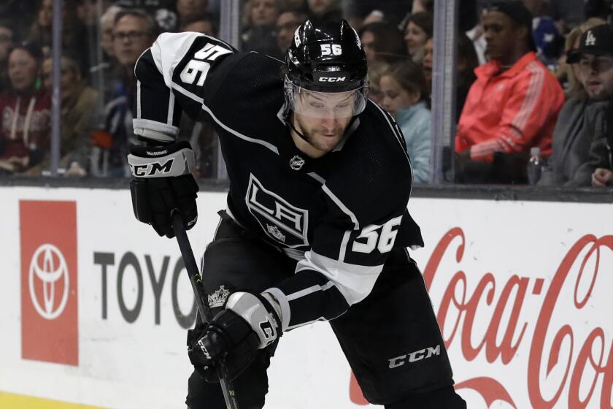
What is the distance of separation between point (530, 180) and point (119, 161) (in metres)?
2.62

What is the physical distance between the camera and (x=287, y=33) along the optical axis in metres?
8.05

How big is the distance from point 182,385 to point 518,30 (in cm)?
214

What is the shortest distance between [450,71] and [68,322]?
8.11 ft

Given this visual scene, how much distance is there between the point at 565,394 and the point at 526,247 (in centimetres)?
46

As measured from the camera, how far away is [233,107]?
5332 mm

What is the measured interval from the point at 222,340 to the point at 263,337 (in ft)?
0.43

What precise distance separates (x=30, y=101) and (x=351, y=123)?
4.73 meters

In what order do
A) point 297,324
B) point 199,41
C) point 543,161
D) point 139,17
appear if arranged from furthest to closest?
1. point 139,17
2. point 543,161
3. point 199,41
4. point 297,324

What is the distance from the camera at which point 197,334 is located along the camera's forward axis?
184 inches

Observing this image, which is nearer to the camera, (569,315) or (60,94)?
(569,315)

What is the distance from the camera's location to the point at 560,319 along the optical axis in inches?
255

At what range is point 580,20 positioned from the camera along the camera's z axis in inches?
266

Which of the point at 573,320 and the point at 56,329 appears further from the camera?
the point at 56,329

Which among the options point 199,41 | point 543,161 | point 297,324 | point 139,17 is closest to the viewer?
point 297,324

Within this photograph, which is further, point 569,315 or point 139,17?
point 139,17

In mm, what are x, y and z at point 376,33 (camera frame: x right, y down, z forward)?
(241, -592, 7629)

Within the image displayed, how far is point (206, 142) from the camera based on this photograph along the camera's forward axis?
8.47 m

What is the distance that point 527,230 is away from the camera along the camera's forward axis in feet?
21.7

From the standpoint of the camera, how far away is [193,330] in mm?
4719

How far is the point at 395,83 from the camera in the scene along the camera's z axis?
25.0ft

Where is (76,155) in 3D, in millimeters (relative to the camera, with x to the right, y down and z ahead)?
(-965, -203, 9234)

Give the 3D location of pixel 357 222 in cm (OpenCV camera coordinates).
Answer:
(11, 4, 488)
